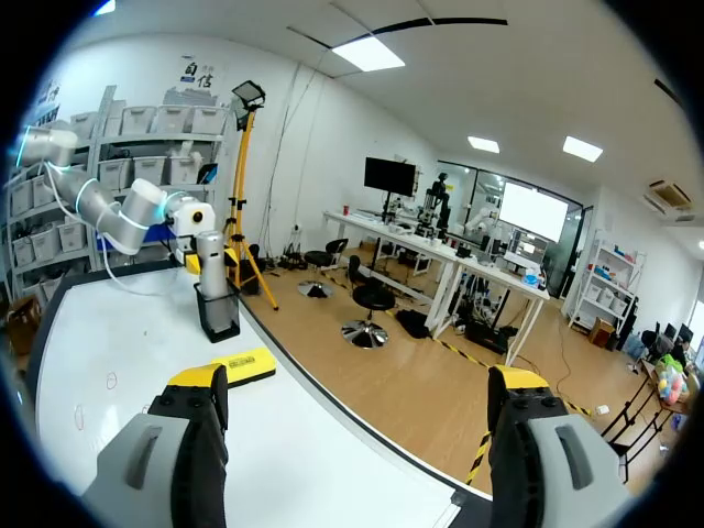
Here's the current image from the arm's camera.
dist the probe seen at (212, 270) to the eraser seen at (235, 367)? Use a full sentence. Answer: Going straight from the probe seen at (212, 270) to the eraser seen at (235, 367) covers 0.17 m.
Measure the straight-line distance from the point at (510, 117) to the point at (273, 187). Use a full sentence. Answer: The estimated distance from the point at (273, 187) to the point at (510, 117) is 3.40 m.
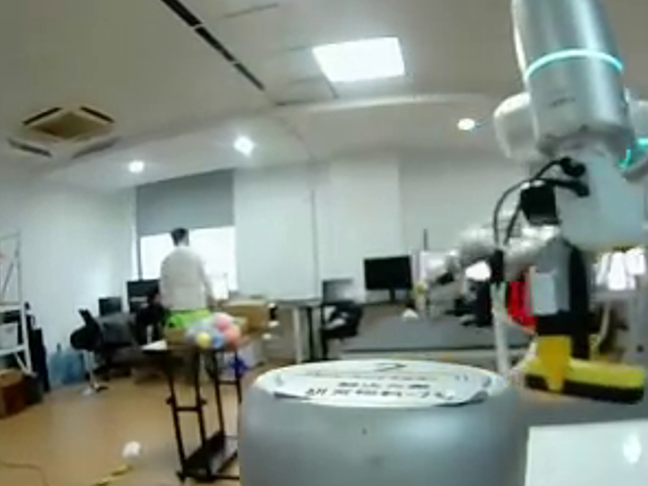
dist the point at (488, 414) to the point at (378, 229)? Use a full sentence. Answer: Going straight from the point at (488, 414) to the point at (378, 229) covers 4.86 m.
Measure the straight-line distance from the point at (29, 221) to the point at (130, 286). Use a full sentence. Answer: The estimated distance from the point at (130, 286) to the point at (29, 221) is 1.50 m.
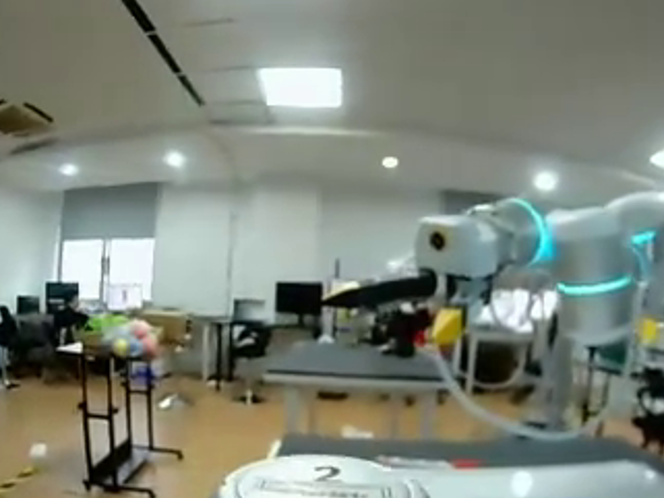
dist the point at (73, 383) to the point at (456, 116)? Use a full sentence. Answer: Going straight from the point at (73, 383) to the point at (456, 116) covers 4.65 m.
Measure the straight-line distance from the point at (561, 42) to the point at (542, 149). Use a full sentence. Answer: The estimated distance from the point at (542, 149) to the point at (561, 42) is 1.87 m.
